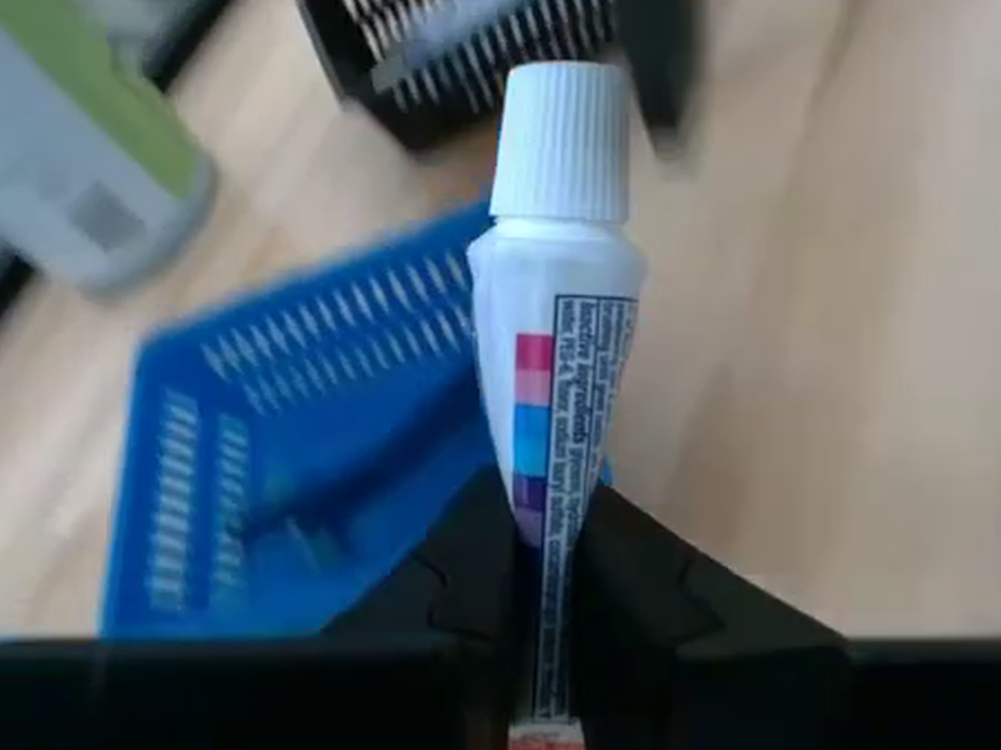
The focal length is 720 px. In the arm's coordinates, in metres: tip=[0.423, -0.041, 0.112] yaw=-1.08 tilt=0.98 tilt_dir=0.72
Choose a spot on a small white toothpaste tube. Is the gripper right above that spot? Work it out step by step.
Small white toothpaste tube: at (558, 262)
Where the gripper would land: (534, 502)
Gap right in the image: about 0.013 m
Gap up in the image: about 0.011 m
Image right, in the arm's axes = (cos(yaw), sin(yaw)) = (cos(-1.08), sin(-1.08)) = (0.471, -0.882)
Image up, in the arm's axes = (-sin(yaw), cos(yaw)) = (0.882, 0.471)
Move = gap right * image right + gap up * image up = 0.013 * (0.471, -0.882) + 0.011 * (0.882, 0.471) = (0.016, -0.006) m
New position = tip + move = (0.423, -0.041) + (0.016, -0.006) = (0.439, -0.047) m
Length of the move = sqrt(0.016^2 + (-0.006)^2) = 0.017 m
Lined up (within 0.02 m)? 0.017 < 0.02, so yes
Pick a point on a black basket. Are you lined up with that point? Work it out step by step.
Black basket: at (351, 29)
Where the gripper would land: (534, 502)
Gap right in the image: about -0.100 m
Gap up in the image: about 0.307 m
Image right, in the arm's axes = (cos(yaw), sin(yaw)) = (cos(-1.08), sin(-1.08)) = (0.471, -0.882)
Image up, in the arm's axes = (-sin(yaw), cos(yaw)) = (0.882, 0.471)
Move = gap right * image right + gap up * image up = -0.100 * (0.471, -0.882) + 0.307 * (0.882, 0.471) = (0.224, 0.233) m
New position = tip + move = (0.423, -0.041) + (0.224, 0.233) = (0.647, 0.192) m
Length of the move = sqrt(0.224^2 + 0.233^2) = 0.323 m
Lined up (within 0.02 m)? 0.323 >= 0.02, so no
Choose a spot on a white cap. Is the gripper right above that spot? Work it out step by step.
White cap: at (562, 158)
Where the gripper would land: (534, 502)
Gap right in the image: about 0.016 m
Gap up in the image: about 0.022 m
Image right, in the arm's axes = (cos(yaw), sin(yaw)) = (cos(-1.08), sin(-1.08)) = (0.471, -0.882)
Image up, in the arm's axes = (-sin(yaw), cos(yaw)) = (0.882, 0.471)
Move = gap right * image right + gap up * image up = 0.016 * (0.471, -0.882) + 0.022 * (0.882, 0.471) = (0.027, -0.004) m
New position = tip + move = (0.423, -0.041) + (0.027, -0.004) = (0.450, -0.045) m
Length of the move = sqrt(0.027^2 + (-0.004)^2) = 0.027 m
Lined up (within 0.02 m)? 0.027 >= 0.02, so no
